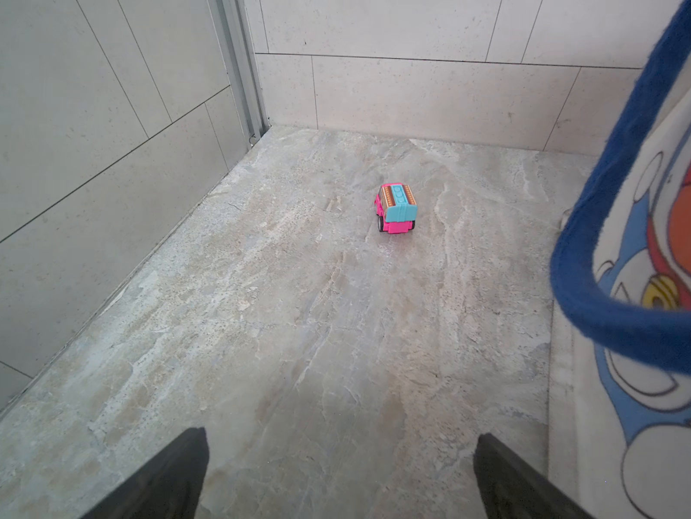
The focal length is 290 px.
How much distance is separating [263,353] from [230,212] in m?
0.154

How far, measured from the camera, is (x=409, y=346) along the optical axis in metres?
0.187

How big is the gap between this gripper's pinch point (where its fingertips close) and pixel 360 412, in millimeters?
75

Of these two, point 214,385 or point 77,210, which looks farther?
point 77,210

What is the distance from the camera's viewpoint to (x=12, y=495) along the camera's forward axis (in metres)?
0.146

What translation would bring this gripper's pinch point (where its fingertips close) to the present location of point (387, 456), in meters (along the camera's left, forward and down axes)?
(-0.020, 0.054, 0.043)

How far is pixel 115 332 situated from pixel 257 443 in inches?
5.22

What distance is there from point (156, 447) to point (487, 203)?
0.999 ft

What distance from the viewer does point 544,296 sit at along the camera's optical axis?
20.6cm

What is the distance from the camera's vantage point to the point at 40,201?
22.3cm

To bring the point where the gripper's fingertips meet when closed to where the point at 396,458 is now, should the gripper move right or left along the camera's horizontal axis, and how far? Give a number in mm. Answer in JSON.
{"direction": "right", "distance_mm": 25}

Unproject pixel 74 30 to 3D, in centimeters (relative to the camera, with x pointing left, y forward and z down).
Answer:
(20.7, 22.8, -16.4)

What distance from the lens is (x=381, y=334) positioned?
0.193m

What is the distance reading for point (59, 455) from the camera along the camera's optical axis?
0.513 ft

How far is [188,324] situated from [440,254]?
198mm

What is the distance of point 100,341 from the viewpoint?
202 mm

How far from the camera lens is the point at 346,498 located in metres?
0.138

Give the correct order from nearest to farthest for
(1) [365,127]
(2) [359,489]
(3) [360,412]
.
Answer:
1. (2) [359,489]
2. (3) [360,412]
3. (1) [365,127]

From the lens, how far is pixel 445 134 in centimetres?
38.7

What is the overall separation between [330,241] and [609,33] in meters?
0.333

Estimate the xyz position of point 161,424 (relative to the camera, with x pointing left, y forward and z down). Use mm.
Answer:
(104, 164, 88)

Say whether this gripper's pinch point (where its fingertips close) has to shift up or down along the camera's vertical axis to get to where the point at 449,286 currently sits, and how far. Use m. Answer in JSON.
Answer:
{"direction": "up", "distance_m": 0.033}

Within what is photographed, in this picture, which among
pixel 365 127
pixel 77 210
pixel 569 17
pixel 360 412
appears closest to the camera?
pixel 360 412

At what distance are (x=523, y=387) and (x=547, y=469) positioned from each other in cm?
3.8

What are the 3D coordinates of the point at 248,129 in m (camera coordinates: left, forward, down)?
(0.141, 0.428, -0.177)

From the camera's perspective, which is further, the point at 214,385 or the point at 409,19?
the point at 409,19

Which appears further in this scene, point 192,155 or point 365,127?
point 365,127
